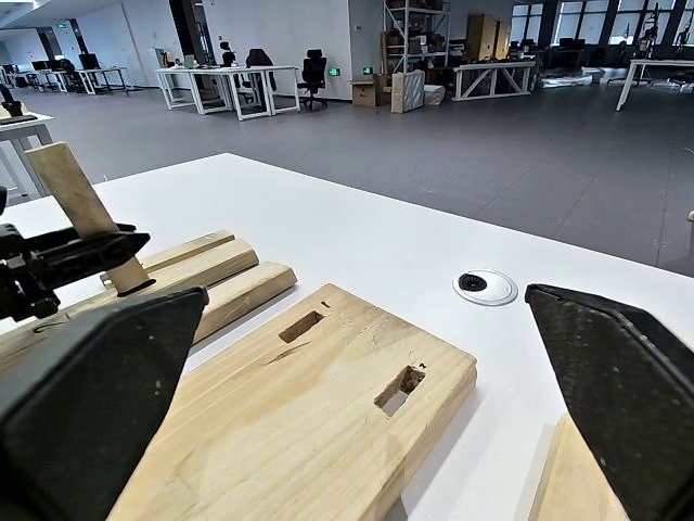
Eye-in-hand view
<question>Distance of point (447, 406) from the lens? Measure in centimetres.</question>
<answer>About 18.7 cm.</answer>
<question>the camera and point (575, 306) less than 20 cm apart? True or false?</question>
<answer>True.</answer>
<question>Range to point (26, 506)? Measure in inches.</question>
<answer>About 1.9 in.</answer>
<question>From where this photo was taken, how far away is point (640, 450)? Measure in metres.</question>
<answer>About 0.060 m.</answer>
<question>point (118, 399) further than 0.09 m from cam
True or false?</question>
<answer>False.</answer>
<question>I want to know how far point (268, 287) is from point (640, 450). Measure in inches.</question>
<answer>About 11.0 in.</answer>
